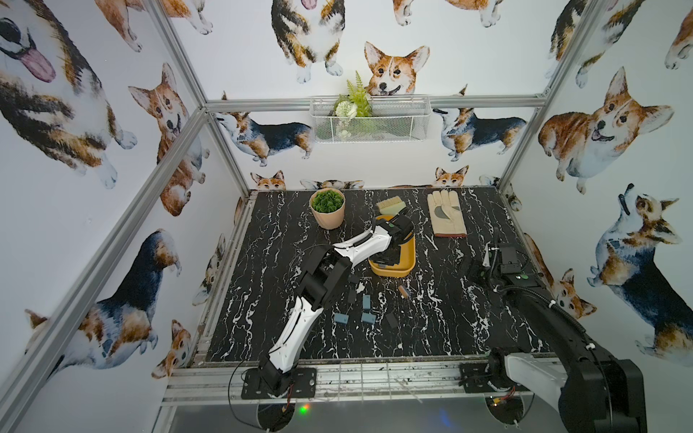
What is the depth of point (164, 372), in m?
0.744
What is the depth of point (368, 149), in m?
1.116
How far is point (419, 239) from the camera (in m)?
1.072
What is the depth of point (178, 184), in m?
0.809
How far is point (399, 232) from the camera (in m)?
0.742
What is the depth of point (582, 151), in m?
0.836
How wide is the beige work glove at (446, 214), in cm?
12.9
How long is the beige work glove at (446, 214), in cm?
24.2
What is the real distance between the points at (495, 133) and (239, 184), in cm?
109.6
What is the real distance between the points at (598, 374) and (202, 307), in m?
1.058
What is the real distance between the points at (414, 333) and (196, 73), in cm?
108.4
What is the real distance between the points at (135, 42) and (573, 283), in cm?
143.2
